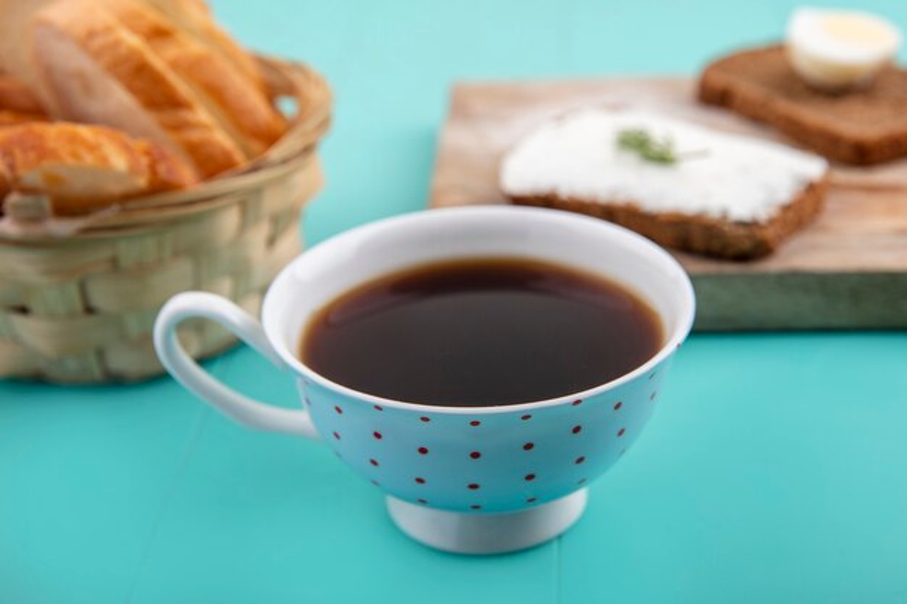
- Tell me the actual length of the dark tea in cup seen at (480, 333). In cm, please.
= 9.2
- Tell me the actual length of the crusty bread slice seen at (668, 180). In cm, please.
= 10.1
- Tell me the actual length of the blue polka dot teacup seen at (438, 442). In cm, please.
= 12.2
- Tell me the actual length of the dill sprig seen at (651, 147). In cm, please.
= 2.9
